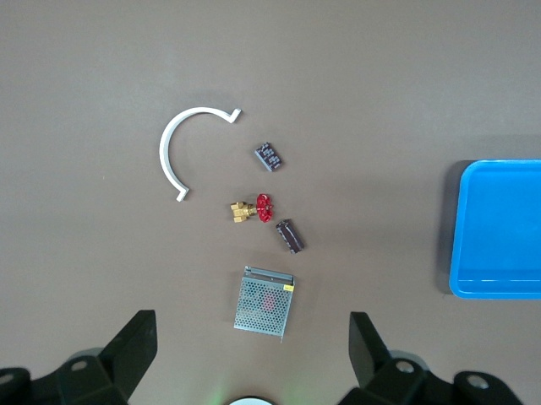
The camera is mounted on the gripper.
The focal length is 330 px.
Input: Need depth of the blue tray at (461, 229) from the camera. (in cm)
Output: 58.9
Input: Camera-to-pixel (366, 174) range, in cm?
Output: 60.8
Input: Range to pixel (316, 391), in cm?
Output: 70.3
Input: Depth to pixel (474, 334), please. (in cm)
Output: 66.9
